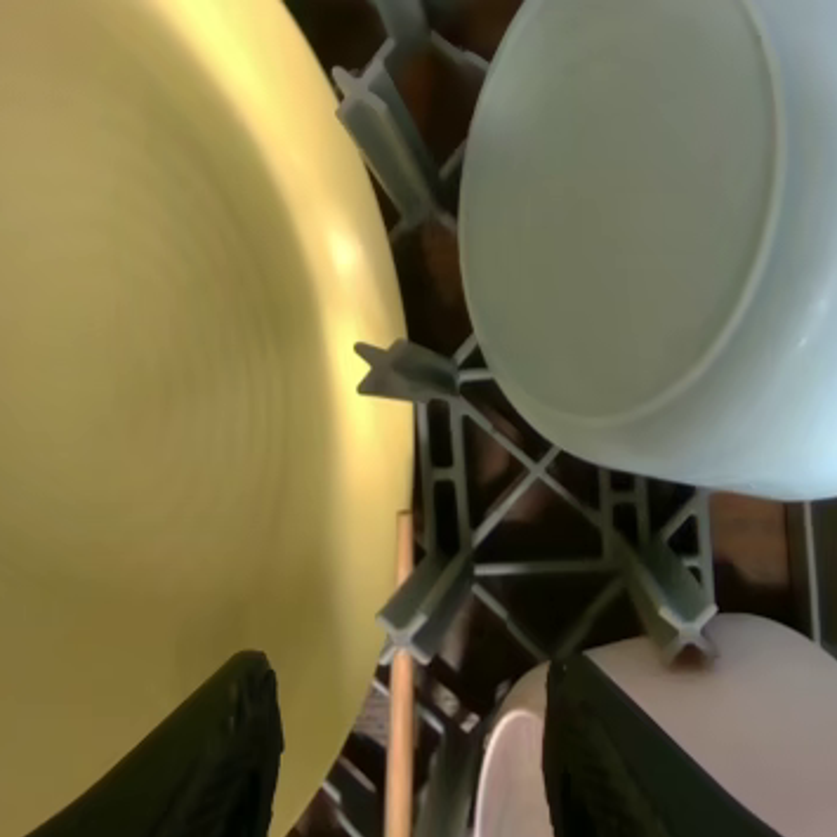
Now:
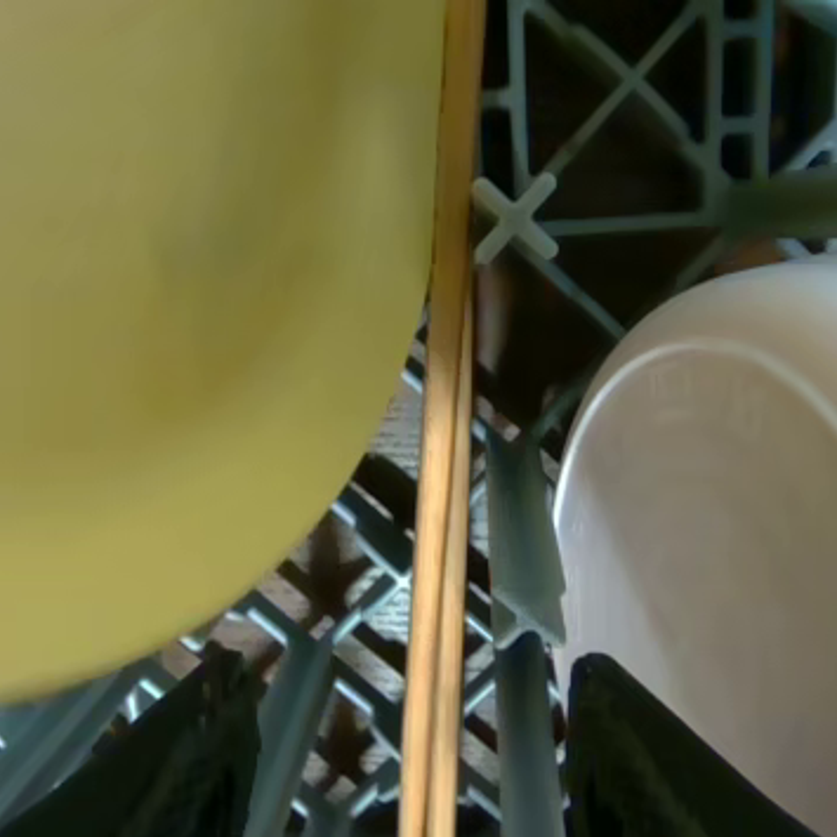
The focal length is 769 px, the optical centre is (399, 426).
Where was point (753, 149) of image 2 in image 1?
[637, 514]
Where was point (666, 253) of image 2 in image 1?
[579, 588]
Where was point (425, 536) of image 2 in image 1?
[394, 814]
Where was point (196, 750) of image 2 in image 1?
on the gripper
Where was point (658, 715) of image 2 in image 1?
on the gripper
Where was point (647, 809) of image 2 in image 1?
on the gripper
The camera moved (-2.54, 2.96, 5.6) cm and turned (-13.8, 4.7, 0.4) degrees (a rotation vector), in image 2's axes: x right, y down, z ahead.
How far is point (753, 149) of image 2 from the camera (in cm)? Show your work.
In image 1: (637, 514)
Lens distortion: small
Corrected for the turn = (637, 514) rotated by (13.8, -4.7, -0.4) degrees = (569, 326)
Shift in x = 569 − 753 = -184 px
Pixels from centre = 569 − 399 = 170 px
Depth = (focal length × move right − pixels from centre × move ahead) ÷ shift = (769 × (-2.54) − 170 × 5.6) ÷ (-184) = (-1953.26 − 952) ÷ (-184) = -2905.26 ÷ (-184) = 15.8 cm
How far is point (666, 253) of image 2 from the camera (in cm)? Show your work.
In image 1: (579, 588)
Lens distortion: small
Corrected for the turn = (579, 588) rotated by (13.8, -4.7, -0.4) degrees = (511, 398)
Shift in x = 511 − 666 = -155 px
Pixels from centre = 511 − 399 = 112 px
Depth = (focal length × move right − pixels from centre × move ahead) ÷ shift = (769 × (-2.54) − 112 × 5.6) ÷ (-155) = (-1953.26 − 627.2) ÷ (-155) = -2580.46 ÷ (-155) = 16.6 cm
